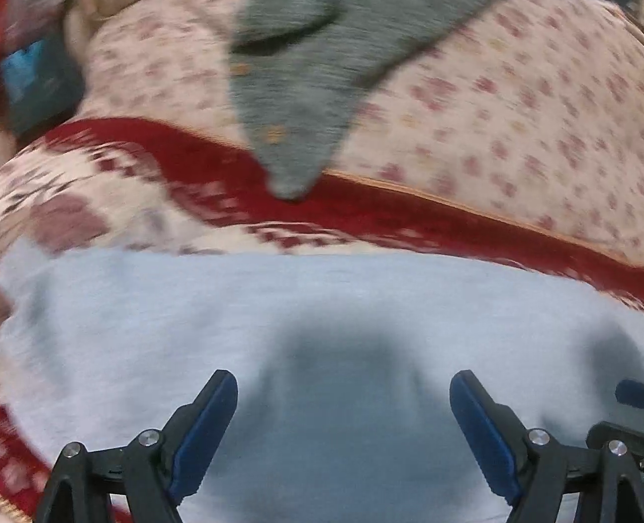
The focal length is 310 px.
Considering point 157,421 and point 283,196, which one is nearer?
point 157,421

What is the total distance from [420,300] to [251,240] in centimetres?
21.0

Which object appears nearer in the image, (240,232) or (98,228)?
(98,228)

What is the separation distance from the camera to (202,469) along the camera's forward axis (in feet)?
0.234

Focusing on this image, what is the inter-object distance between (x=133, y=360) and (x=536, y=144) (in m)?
0.548

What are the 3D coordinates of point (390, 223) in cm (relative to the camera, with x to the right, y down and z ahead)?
(9.0, -5.1, 39.7)

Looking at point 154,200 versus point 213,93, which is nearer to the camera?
point 154,200

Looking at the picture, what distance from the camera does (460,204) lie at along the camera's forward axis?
39.3cm

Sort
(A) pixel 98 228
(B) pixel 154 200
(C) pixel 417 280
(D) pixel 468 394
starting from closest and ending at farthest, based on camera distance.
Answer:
(D) pixel 468 394, (C) pixel 417 280, (A) pixel 98 228, (B) pixel 154 200

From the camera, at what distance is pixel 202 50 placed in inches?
15.35

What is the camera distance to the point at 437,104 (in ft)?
1.243

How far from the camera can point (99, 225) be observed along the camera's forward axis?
0.851ft

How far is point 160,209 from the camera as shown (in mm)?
331

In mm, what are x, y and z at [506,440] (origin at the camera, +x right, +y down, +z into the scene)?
(50, 48, 61)

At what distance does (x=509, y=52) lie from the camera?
1.085 feet

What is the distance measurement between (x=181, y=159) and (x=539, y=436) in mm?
455

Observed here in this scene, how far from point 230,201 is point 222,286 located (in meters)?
0.204

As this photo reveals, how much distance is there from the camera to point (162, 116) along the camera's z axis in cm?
41.1

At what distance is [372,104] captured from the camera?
0.387m

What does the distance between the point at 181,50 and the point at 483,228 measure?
0.566 metres

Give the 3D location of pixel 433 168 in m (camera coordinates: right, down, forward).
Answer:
(0.151, -0.131, 0.388)

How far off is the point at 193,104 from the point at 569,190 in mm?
609

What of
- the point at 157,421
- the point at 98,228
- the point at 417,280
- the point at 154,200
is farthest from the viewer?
the point at 154,200
